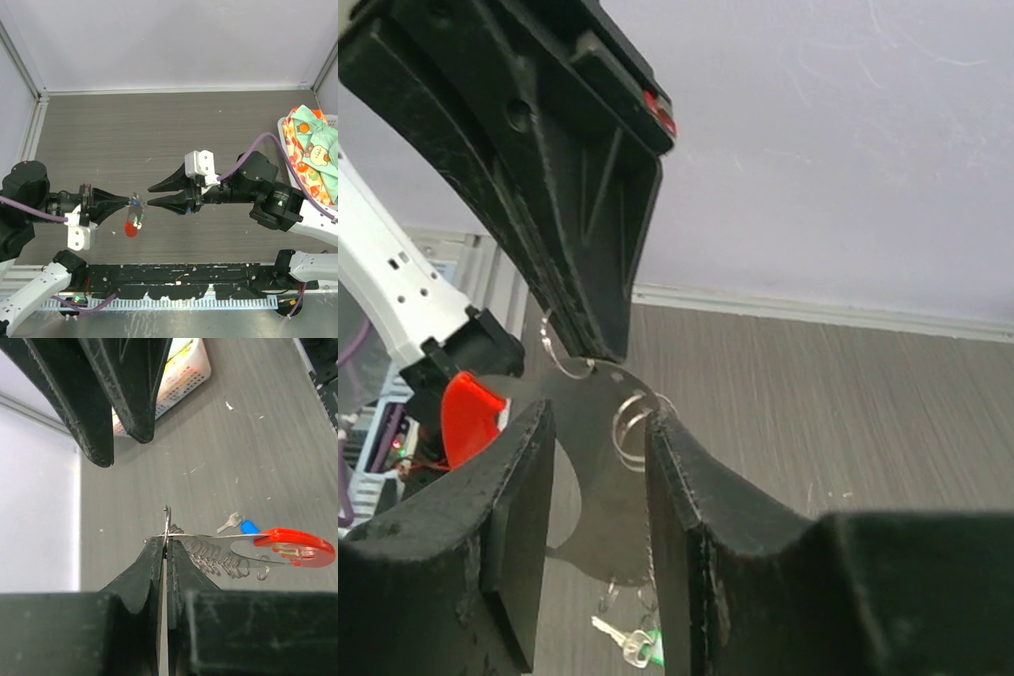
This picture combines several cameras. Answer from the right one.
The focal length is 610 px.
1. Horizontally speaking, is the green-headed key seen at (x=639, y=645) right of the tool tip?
Yes.
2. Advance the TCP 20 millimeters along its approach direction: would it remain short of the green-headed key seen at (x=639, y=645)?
Yes.
